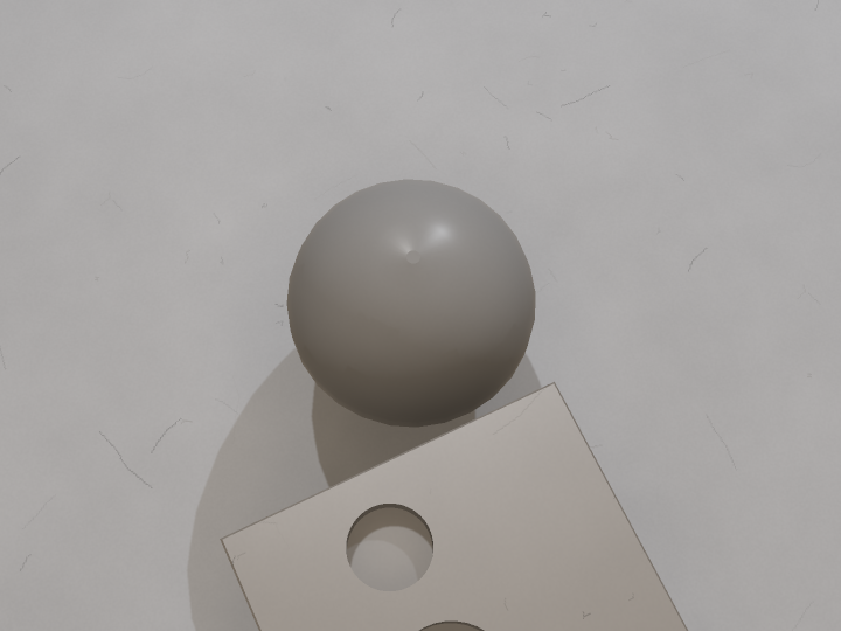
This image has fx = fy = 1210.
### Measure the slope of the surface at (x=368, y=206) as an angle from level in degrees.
approximately 37 deg

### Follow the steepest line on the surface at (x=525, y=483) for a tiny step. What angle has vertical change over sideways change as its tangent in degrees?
approximately 0 deg

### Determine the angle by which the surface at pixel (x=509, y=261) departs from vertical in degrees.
approximately 40 deg

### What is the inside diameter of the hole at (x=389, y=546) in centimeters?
approximately 2 centimetres

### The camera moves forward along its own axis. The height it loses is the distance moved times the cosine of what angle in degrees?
approximately 19 deg

